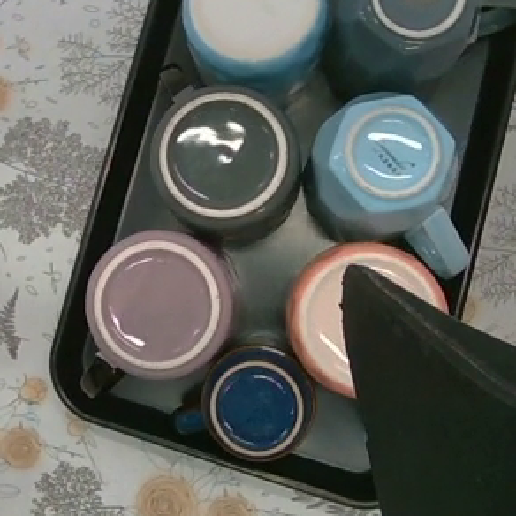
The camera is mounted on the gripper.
Question: Is the width of the dark blue mug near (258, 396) over 100 millimetres?
Answer: No

Question: In the camera's frame, what displacement brings the tray near (329, 467) to where the dark blue mug near (258, 396) is? Give left/right, up/down and forward/back. Measure in millimetres.
Answer: 53 to the left, 63 up, 62 back

